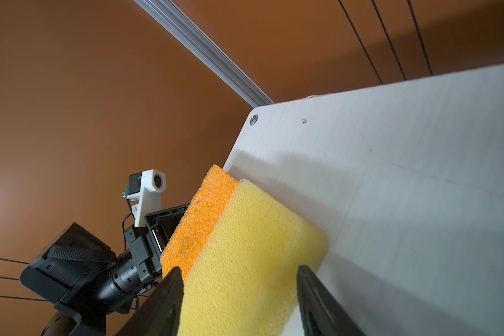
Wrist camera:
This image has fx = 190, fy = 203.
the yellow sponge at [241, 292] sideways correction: right: 0.2 centimeters
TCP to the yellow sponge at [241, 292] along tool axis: 0.5 centimeters
